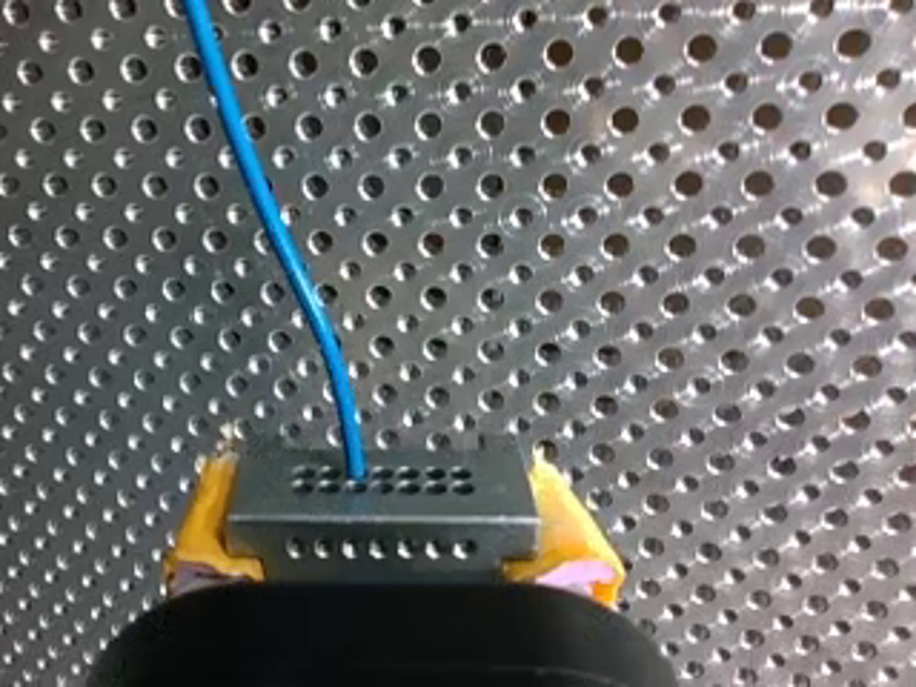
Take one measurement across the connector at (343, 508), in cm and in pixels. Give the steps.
Actual span ≈ 4.0 cm
Edges: (230, 508), (533, 508)
Span in the image = 533 - 230 = 303 px
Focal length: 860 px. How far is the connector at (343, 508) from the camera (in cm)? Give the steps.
Depth = focal length · actual span / span in the image = 860 · 4.0 / 303 = 11.4 cm
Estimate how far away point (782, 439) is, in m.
0.297
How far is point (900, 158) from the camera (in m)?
0.251
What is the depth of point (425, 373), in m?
0.318
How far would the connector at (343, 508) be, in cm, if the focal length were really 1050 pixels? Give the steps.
Depth = focal length · actual span / span in the image = 1050 · 4.0 / 303 = 13.9 cm
